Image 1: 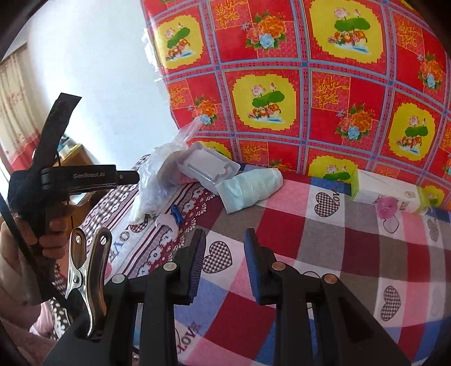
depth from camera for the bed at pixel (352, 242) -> 0.215 meters
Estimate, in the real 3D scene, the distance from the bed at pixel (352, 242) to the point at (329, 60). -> 0.278 meters
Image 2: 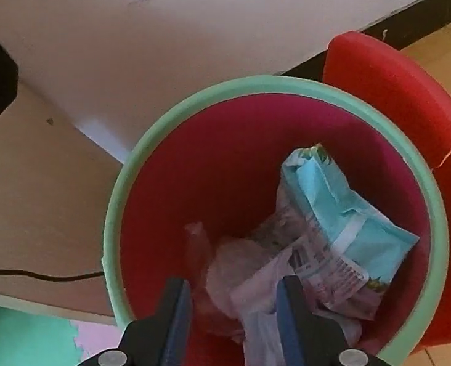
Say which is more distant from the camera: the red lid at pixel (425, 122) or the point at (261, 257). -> The point at (261, 257)
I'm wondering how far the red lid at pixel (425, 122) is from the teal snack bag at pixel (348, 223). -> 0.102 meters
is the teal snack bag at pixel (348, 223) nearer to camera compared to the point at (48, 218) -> Yes
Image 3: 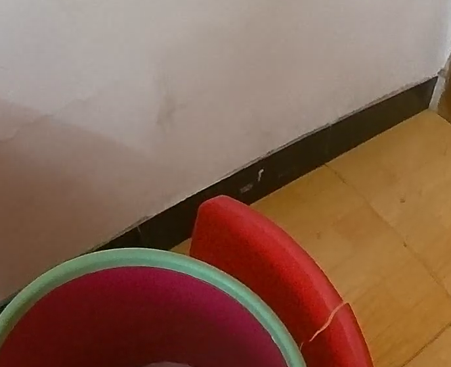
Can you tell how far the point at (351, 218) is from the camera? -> 0.907 meters
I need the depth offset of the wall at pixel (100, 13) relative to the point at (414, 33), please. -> -0.412 meters
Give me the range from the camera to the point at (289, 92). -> 0.805 meters
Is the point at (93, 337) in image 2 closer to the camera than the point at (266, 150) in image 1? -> No
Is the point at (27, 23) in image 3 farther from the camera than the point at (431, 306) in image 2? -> Yes
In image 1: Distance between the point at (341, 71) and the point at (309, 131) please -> 0.124 meters
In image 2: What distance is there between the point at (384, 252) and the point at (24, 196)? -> 0.371 meters
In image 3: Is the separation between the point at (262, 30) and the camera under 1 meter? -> Yes
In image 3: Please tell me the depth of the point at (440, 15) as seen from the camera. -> 0.909 meters
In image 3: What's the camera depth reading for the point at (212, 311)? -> 0.305 meters
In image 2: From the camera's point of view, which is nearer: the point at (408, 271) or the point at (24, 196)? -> The point at (408, 271)
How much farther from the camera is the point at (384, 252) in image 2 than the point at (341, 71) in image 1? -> 0.106 meters
